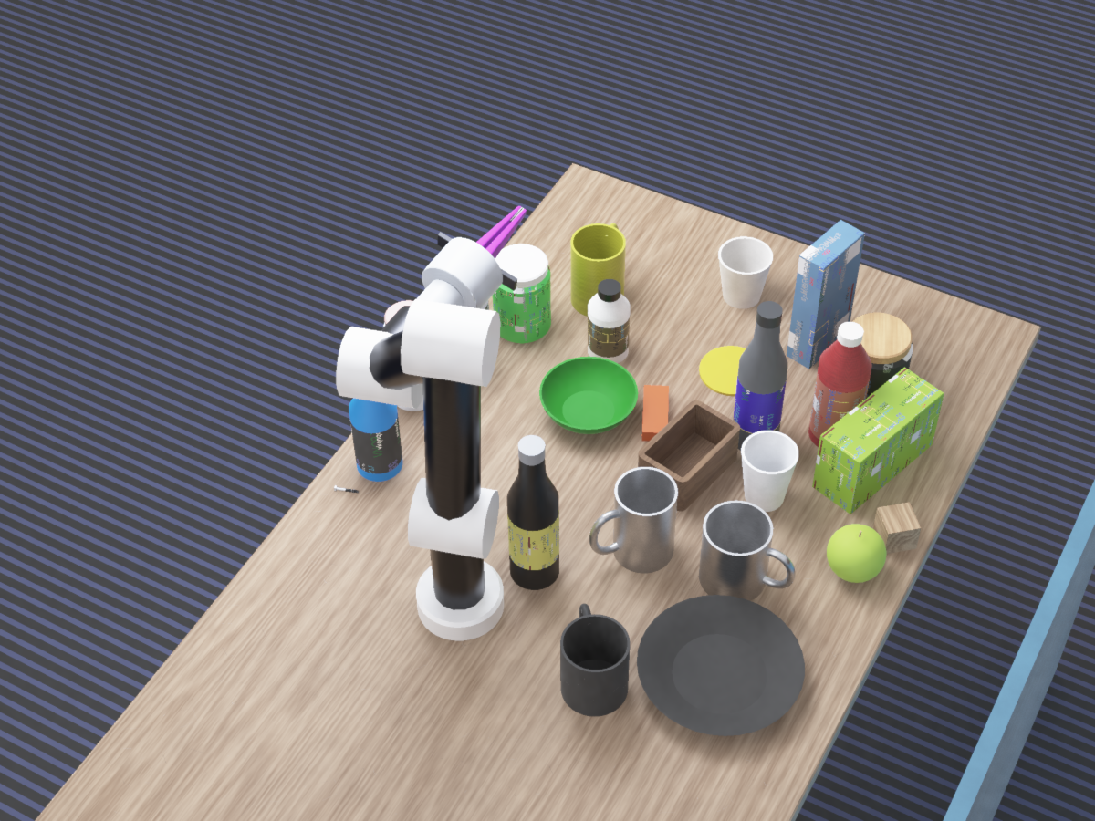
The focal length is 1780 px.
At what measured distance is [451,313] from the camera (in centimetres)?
179.9

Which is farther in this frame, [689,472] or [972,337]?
[972,337]

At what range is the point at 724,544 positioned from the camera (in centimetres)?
214.8

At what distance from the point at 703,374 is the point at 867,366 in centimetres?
25.8

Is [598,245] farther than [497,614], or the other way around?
[598,245]

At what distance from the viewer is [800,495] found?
221.8 cm

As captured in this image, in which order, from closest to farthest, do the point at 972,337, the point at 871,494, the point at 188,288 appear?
the point at 871,494 < the point at 972,337 < the point at 188,288

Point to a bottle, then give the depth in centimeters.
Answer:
(533, 520), 202.5 centimeters

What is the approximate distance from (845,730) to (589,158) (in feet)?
4.767

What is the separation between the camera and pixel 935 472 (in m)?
2.241

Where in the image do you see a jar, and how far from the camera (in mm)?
[528, 296], 2327 mm

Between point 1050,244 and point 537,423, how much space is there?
1674 mm

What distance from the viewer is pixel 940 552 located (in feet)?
10.062

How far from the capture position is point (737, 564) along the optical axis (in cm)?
205.1

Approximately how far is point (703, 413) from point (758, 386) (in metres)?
0.105

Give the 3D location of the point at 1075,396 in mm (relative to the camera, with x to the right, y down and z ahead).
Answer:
(980, -26, 3304)

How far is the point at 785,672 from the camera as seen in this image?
6.657 feet

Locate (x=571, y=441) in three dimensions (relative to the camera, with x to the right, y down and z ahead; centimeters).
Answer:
(3.1, 4.0, 228.1)

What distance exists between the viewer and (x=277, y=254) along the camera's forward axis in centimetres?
358.1
